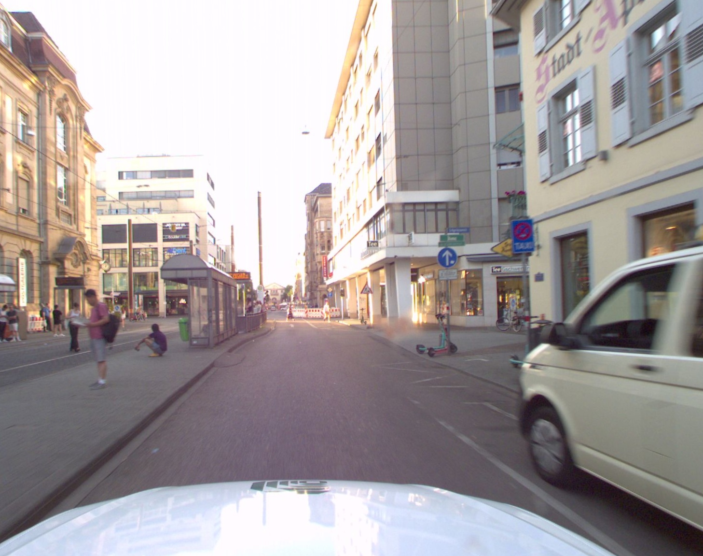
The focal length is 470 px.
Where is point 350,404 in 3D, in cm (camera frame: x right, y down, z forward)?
(-8, 193, 719)

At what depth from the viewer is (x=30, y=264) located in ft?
94.5

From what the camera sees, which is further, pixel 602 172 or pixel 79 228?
pixel 79 228

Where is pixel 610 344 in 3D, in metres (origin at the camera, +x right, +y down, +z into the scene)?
(1.82, 0.49, 3.68)

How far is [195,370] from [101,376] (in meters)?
2.32

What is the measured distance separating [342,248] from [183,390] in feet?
141

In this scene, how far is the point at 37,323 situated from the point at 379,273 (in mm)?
25194

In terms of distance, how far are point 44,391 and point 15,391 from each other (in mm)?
443

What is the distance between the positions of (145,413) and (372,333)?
19480mm

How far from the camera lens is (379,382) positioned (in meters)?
9.27

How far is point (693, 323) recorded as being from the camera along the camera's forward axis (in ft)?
10.2

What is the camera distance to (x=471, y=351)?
1485cm

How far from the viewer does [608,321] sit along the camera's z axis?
4.13 meters

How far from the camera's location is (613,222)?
441 inches

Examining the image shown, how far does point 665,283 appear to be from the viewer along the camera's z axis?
331 cm

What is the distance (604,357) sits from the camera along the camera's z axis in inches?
146

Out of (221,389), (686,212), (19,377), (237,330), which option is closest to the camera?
(221,389)

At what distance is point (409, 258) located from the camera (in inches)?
1167

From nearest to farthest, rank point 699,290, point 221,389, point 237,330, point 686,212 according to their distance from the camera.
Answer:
point 699,290, point 221,389, point 686,212, point 237,330

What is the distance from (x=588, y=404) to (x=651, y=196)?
7872 mm

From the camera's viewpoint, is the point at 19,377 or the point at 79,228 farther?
the point at 79,228

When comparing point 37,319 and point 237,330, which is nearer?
point 237,330

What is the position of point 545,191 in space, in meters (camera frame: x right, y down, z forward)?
(5.07, -2.27, 13.77)
